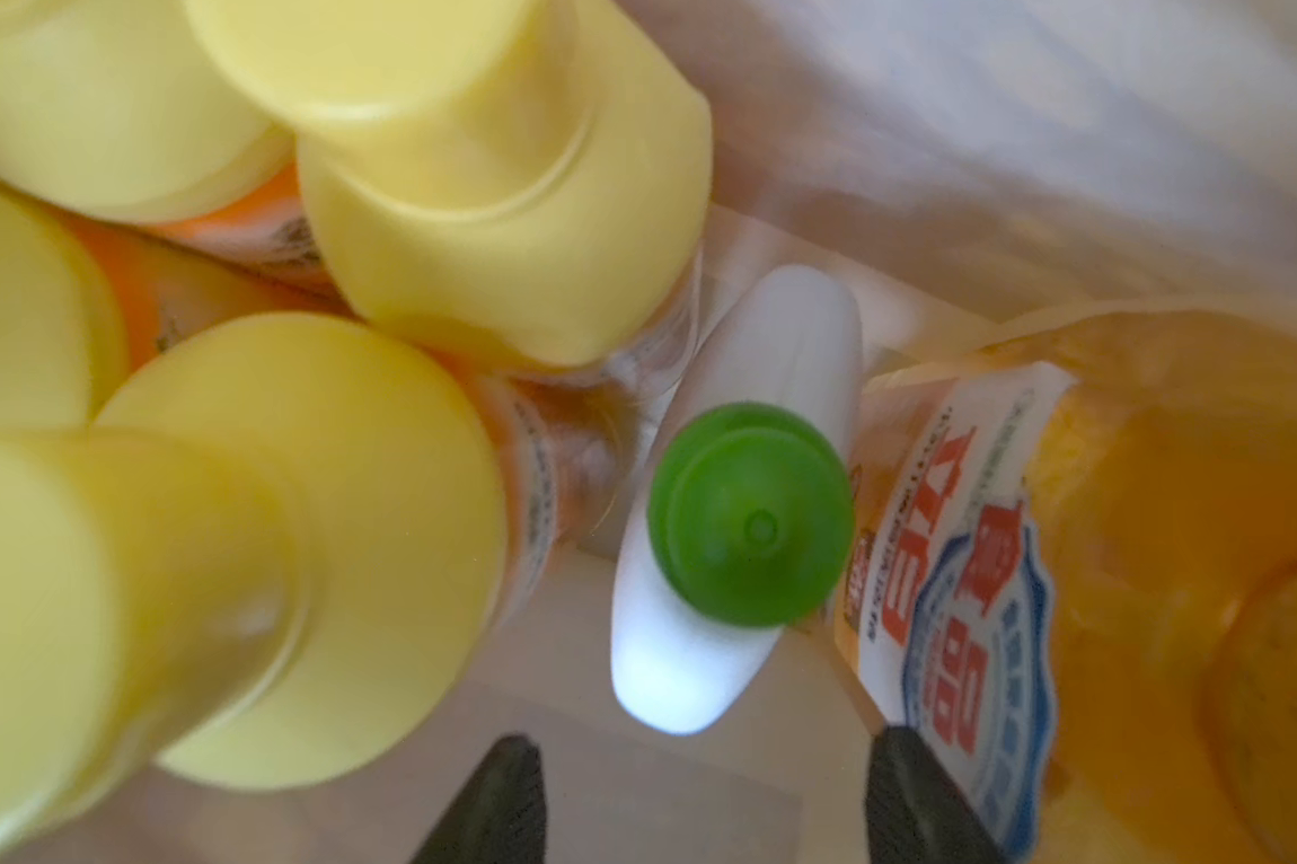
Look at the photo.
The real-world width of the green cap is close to 27 millimetres.
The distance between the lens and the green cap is 97 millimetres.
